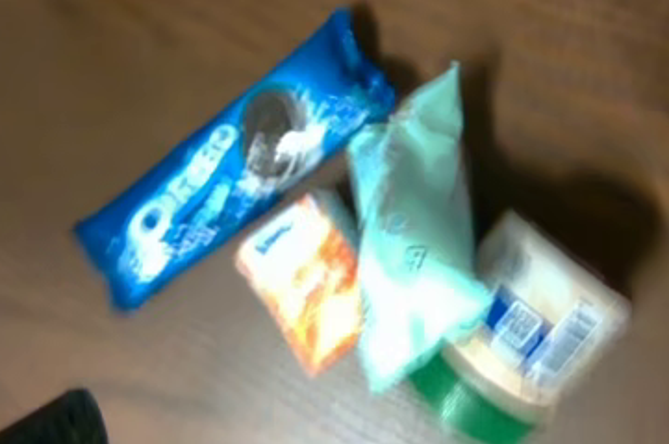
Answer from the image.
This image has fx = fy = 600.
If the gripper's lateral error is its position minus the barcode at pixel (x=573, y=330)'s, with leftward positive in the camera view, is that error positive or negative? positive
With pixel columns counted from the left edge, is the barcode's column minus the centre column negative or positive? positive
